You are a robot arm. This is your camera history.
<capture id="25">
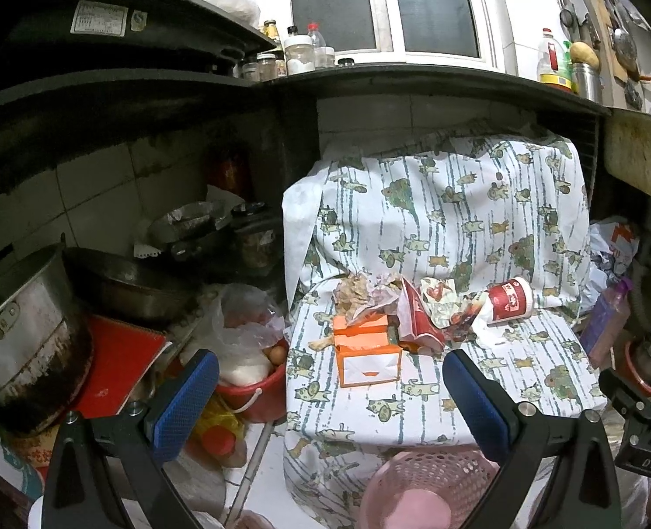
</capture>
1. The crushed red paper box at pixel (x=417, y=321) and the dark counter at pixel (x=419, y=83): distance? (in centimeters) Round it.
50
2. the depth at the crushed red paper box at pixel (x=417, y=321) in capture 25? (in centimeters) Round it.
37
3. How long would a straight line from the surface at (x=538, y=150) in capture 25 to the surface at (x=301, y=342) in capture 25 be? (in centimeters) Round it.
58
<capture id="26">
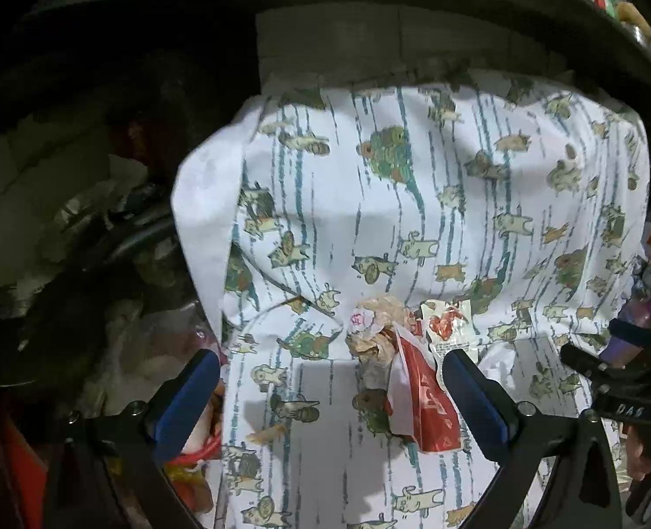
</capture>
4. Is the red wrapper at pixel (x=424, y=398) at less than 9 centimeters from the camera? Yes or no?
No.
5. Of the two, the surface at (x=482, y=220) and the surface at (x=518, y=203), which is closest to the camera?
surface at (x=518, y=203)
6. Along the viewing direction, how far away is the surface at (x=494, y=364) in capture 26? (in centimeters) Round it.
29
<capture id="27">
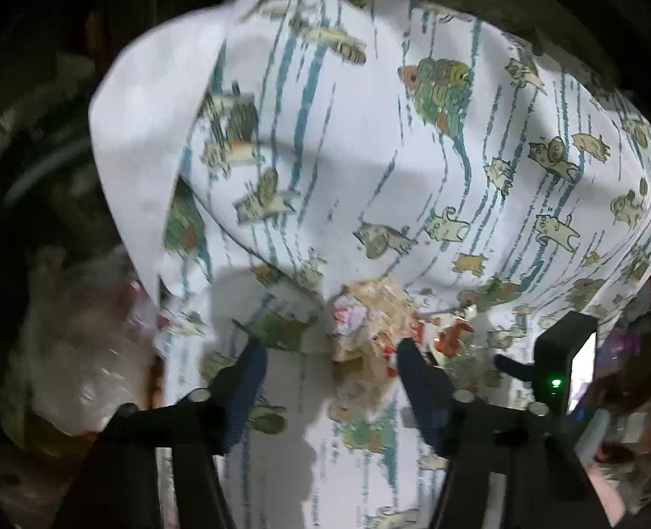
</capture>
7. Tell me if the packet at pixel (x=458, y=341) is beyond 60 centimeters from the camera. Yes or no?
No.
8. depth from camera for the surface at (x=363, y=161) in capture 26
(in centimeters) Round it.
29
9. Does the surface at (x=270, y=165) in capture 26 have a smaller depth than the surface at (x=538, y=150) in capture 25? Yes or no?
Yes.
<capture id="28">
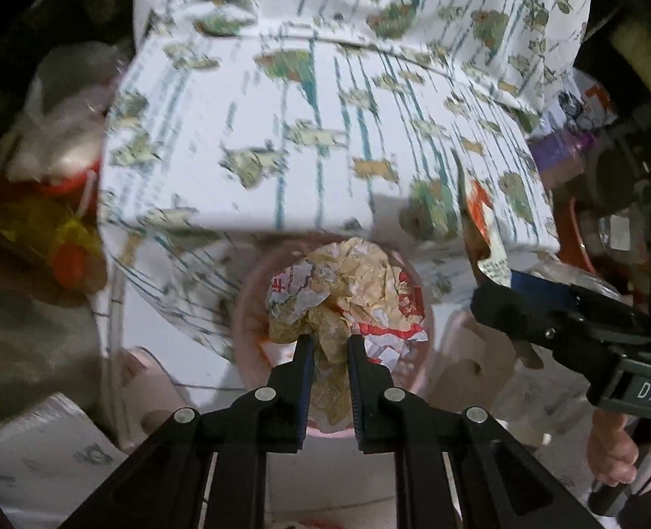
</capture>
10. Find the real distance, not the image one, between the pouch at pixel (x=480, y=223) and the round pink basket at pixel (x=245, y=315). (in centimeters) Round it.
24
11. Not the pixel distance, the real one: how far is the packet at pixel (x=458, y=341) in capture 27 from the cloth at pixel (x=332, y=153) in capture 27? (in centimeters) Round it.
22
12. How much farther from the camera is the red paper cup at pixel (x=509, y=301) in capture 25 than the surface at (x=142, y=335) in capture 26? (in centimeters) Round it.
8
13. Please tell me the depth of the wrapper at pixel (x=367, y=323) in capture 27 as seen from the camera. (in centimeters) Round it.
18
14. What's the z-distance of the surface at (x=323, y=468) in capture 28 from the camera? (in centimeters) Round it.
43
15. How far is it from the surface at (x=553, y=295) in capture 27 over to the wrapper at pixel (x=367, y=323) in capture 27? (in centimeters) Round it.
26
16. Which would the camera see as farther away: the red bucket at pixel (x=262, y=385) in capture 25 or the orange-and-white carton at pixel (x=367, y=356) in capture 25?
red bucket
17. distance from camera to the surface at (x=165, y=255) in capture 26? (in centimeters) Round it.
29
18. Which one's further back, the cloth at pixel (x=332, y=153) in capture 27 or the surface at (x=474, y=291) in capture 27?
surface at (x=474, y=291) in capture 27
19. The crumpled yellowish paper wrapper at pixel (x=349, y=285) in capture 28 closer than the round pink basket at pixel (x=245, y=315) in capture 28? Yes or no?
Yes.
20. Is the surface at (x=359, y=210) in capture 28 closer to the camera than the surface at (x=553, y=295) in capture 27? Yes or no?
Yes.
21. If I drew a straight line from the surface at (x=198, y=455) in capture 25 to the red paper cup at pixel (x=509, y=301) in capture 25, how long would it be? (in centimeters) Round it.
68
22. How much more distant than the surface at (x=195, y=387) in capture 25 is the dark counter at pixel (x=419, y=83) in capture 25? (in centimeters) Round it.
39
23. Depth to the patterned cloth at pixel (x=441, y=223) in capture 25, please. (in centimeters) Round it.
52
